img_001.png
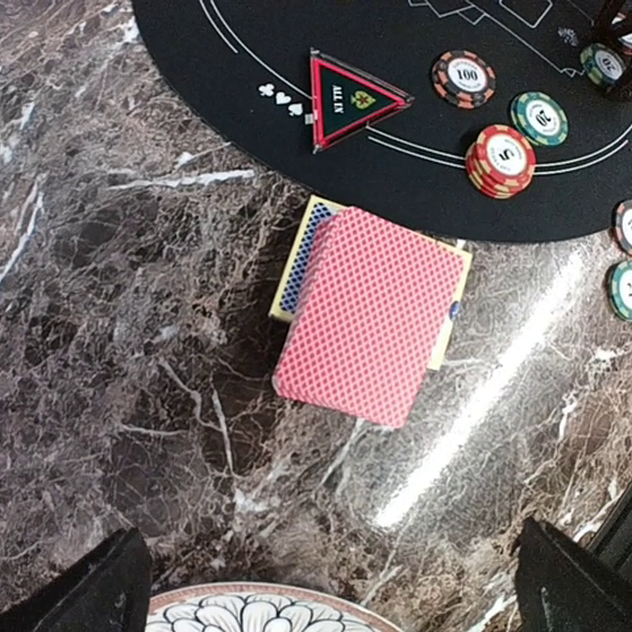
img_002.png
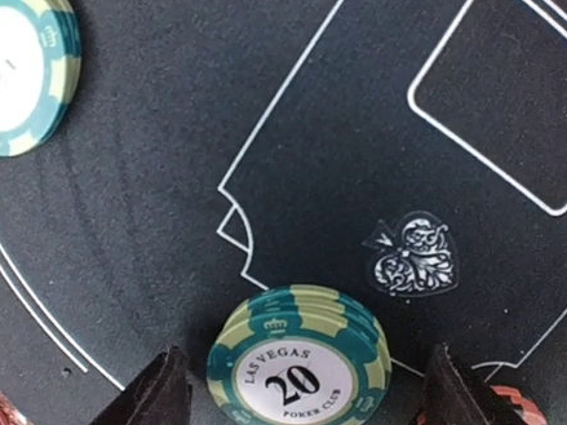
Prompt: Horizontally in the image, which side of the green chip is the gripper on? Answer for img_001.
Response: Left.

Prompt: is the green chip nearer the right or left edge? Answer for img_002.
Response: Left.

